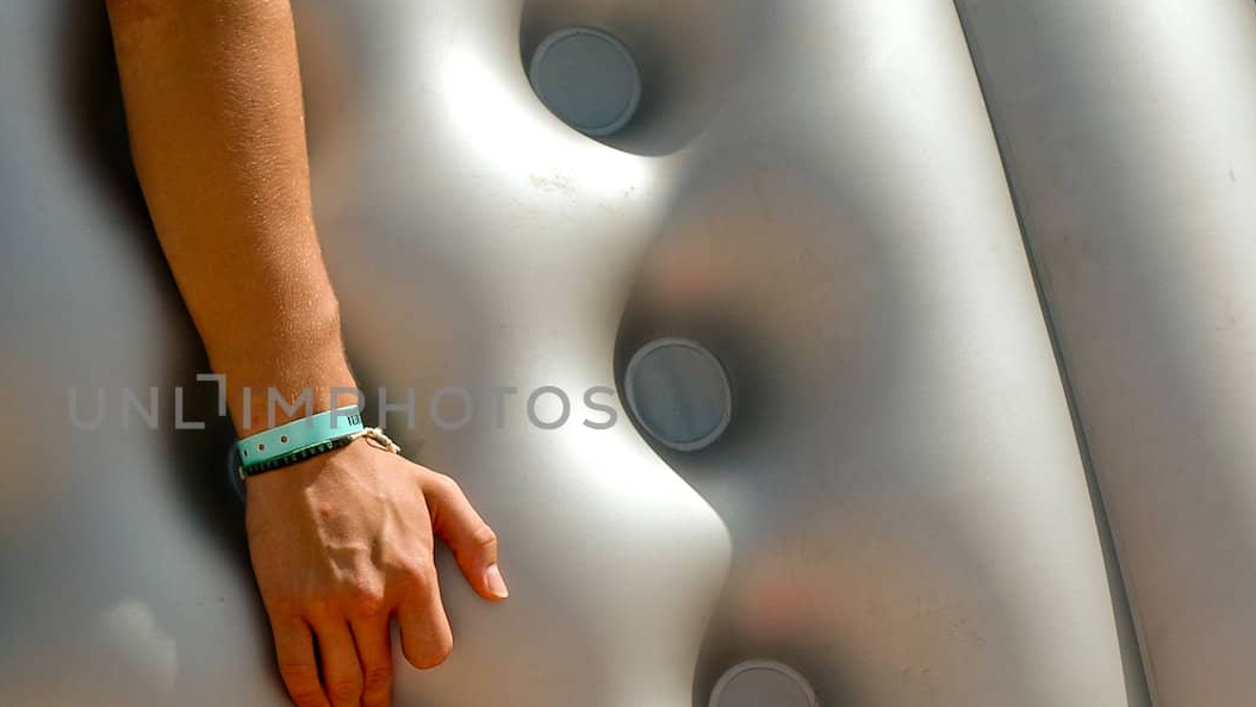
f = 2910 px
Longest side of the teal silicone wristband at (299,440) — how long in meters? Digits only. 0.06
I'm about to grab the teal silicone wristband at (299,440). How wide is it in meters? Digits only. 0.02
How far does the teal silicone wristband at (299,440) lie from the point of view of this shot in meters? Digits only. 1.33
